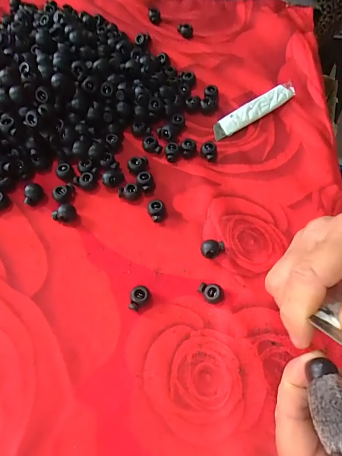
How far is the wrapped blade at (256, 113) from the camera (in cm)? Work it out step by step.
Opposite edges: (213, 134), (294, 87)
True size ≈ 9.7 cm
Apparent size = √((294 − 213)² + (134 − 87)²) = 94 px
Focal length ≈ 310 px
Distance = focal length × true size / apparent size = 310 × 9.7 / 94 = 32.0 cm
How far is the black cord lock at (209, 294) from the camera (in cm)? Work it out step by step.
Opposite edges: (198, 292), (224, 292)
True size ≈ 2.0 cm
Apparent size = 224 − 198 = 26 px
Distance = focal length × true size / apparent size = 310 × 2.0 / 26 = 23.8 cm
